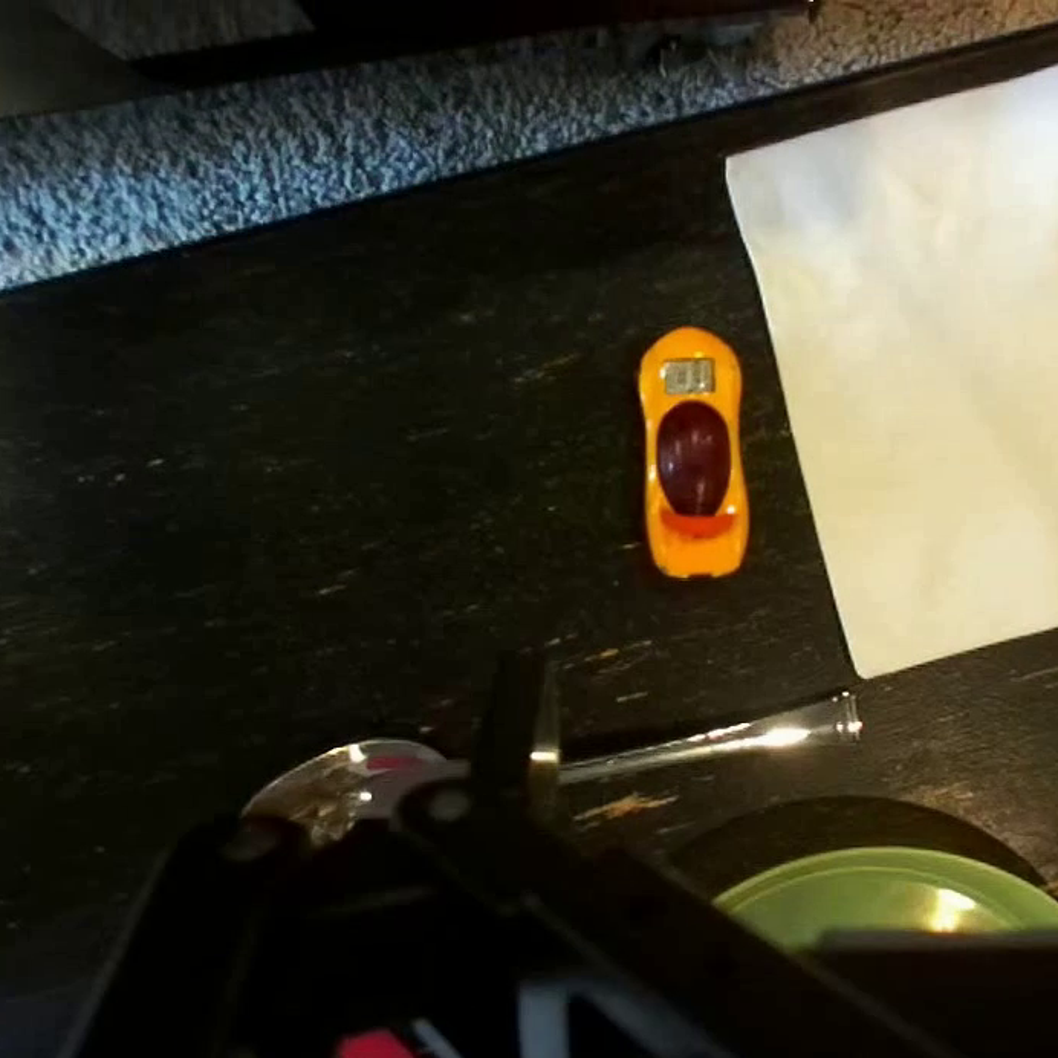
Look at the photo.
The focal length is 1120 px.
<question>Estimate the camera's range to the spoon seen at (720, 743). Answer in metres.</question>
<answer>roughly 0.36 metres</answer>
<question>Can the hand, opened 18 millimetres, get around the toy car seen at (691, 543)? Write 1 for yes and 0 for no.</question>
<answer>0</answer>
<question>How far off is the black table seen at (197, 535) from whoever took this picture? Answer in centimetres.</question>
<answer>roughly 35 centimetres</answer>
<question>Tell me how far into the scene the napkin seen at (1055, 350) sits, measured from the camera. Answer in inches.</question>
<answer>roughly 14 inches</answer>
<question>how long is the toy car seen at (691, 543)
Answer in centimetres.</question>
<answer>roughly 7 centimetres</answer>
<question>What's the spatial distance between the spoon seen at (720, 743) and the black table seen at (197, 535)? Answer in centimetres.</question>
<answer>roughly 18 centimetres</answer>
